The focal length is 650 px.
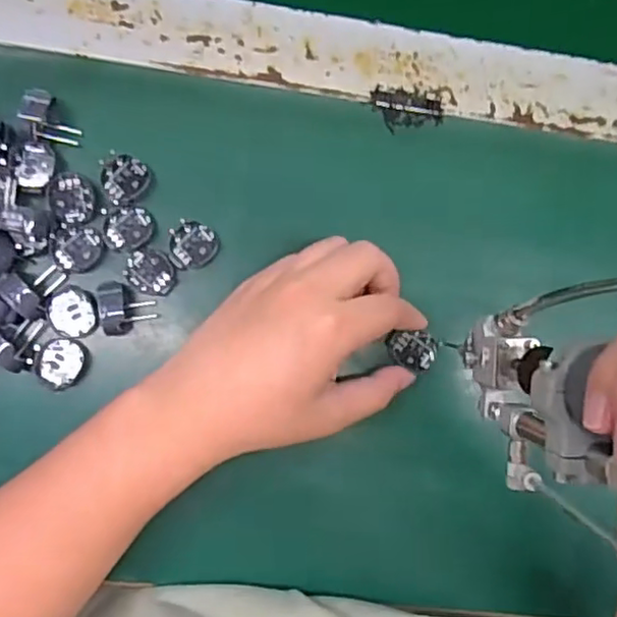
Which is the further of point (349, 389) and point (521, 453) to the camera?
point (349, 389)

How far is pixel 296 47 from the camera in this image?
0.388 m

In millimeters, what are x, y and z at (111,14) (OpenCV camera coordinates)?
(-115, -171, 377)

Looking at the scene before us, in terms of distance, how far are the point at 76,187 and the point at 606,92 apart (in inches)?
12.91

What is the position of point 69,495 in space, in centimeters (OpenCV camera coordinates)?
(-11.2, 8.8, 30.5)

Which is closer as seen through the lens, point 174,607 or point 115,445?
point 115,445

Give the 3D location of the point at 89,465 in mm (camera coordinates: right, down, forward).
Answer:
(-105, 75, 309)

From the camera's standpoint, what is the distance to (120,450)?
31.1cm

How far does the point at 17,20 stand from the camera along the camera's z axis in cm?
37.1

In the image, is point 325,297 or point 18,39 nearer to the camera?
point 325,297

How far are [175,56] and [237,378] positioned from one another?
0.644 feet

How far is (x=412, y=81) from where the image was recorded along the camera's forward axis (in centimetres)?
39.4

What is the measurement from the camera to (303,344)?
0.315 meters

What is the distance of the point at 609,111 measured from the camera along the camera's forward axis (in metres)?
0.406

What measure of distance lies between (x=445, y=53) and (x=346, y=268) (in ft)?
0.531

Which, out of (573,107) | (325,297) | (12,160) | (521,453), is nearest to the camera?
(521,453)

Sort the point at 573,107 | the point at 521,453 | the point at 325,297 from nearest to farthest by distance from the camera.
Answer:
1. the point at 521,453
2. the point at 325,297
3. the point at 573,107

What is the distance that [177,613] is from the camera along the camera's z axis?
34.8cm

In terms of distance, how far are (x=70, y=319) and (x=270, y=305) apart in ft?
0.383

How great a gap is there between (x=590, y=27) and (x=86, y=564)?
0.488 m

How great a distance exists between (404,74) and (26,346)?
0.271 meters

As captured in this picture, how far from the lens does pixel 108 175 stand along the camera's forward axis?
363mm

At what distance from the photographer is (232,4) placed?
384 millimetres
